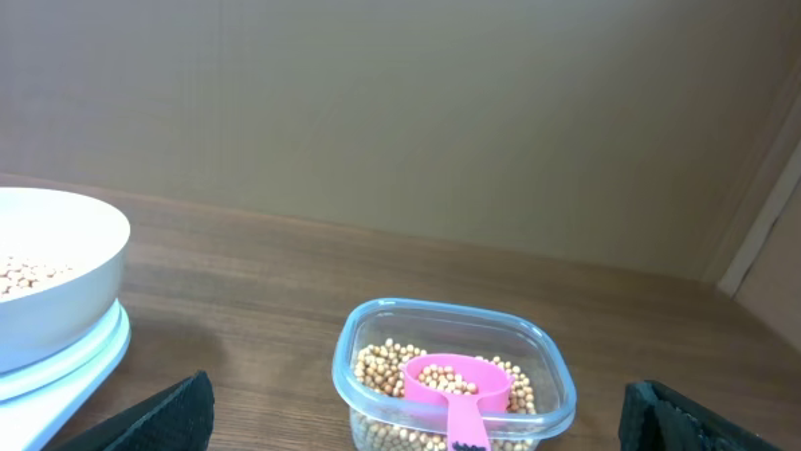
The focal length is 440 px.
Q1. In which direction and by how much should the end effector translate sideways to align with the white scale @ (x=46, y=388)?
A. 24 centimetres right
B. 24 centimetres left
A1. B

Q2. How far ahead of the fingertips, along the gripper's axis, is the white scale?
A. 13 centimetres
B. 26 centimetres
A2. A

Q3. In gripper terms, how much left/right and up/down until the tool tip points at the scoop @ (x=470, y=448)?
A. 2 centimetres right / 11 centimetres down
B. 2 centimetres right / 11 centimetres up
C. 2 centimetres left / 11 centimetres up
D. 2 centimetres left / 11 centimetres down
A3. A

